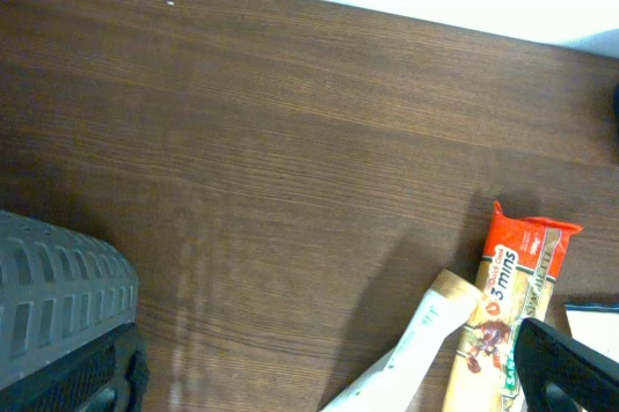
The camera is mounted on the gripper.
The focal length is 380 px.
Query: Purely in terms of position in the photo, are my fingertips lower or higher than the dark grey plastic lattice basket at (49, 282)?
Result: Lower.
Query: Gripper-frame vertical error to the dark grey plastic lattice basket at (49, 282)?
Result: Down 6.2 centimeters.
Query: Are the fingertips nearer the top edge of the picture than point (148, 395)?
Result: Yes.
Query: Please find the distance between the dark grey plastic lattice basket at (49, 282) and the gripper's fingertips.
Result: 20.5 centimeters.
